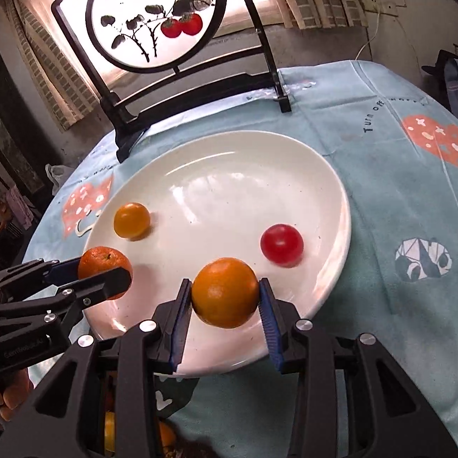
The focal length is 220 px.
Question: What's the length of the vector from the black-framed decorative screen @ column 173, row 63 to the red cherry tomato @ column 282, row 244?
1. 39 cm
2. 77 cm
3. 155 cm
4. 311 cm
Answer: 1

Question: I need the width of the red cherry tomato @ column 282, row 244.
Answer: 3 cm.

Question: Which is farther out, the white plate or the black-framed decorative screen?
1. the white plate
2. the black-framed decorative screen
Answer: 2

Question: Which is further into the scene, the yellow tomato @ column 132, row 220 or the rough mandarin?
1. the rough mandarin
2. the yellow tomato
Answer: 2

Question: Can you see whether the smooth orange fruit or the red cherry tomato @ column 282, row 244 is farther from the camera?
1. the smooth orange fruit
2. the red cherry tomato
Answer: 2

